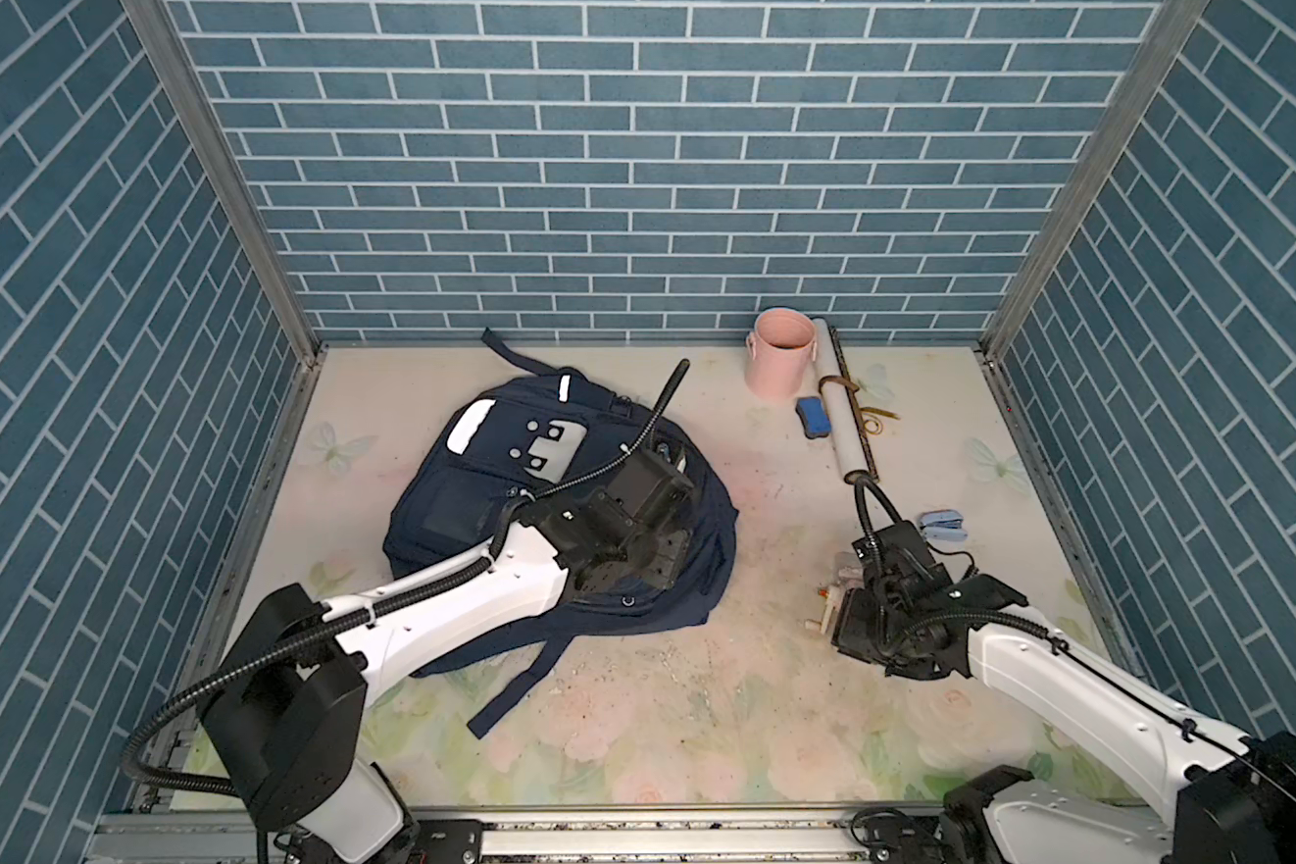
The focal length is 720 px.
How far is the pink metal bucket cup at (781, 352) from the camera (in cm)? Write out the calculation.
Real size: about 14.8 cm
Opposite edges: (781, 306), (781, 398)
Apparent size = 398 - 306 = 92 px
Distance from the camera = focal length * real size / apparent size = 720 * 14.8 / 92 = 115.8 cm
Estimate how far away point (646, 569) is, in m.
0.753
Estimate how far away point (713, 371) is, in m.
1.211
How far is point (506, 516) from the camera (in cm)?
58.1
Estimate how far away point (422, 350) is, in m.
1.263
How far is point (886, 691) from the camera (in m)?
0.871
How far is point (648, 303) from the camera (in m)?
1.215
